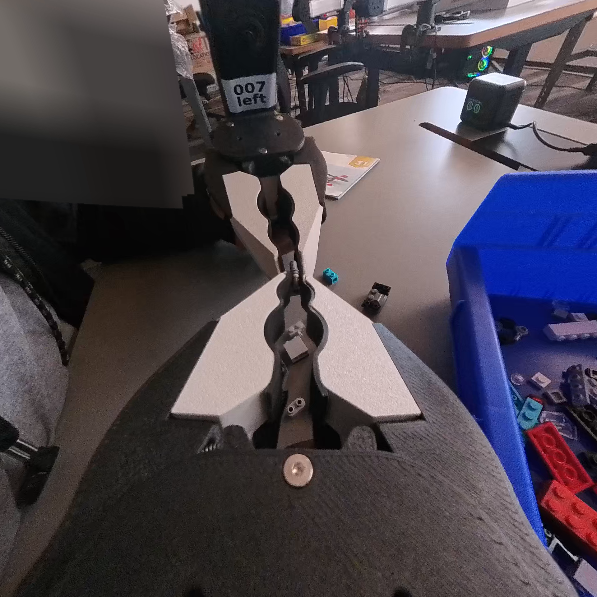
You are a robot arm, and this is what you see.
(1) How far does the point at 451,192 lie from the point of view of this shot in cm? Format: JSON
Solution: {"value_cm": 33.1}
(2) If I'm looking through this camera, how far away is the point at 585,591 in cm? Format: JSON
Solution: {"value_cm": 11.2}
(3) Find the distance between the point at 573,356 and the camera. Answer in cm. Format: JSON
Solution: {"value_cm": 18.0}
